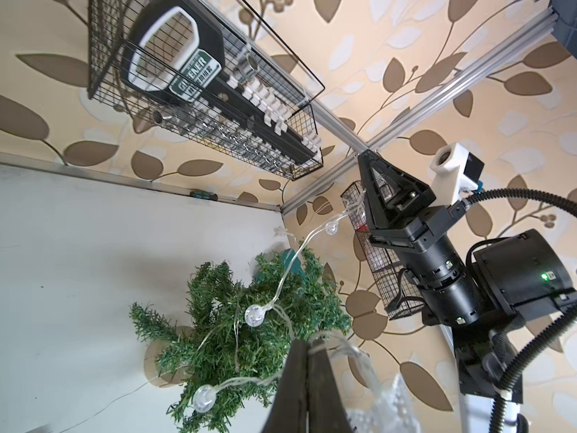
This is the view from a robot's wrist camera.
**How far back from the lens is the surface at (x=225, y=372) (inches)?**
~13.6 inches

**distance from camera to the surface at (x=144, y=148) (inches)?**
~22.7 inches

**Determine whether the surface at (x=252, y=89) is positioned farther from the camera than the surface at (x=470, y=31). Return a boolean.**
False

**Guess how far the surface at (x=318, y=104) is from the lens. Use inches.**
~22.4 inches

**Do you think the surface at (x=74, y=314) or the surface at (x=471, y=262) is closer to the camera?**
The surface at (x=471, y=262)

**Please estimate how far the surface at (x=318, y=104) lies from the surface at (x=225, y=372). Use inches.**
~20.8 inches

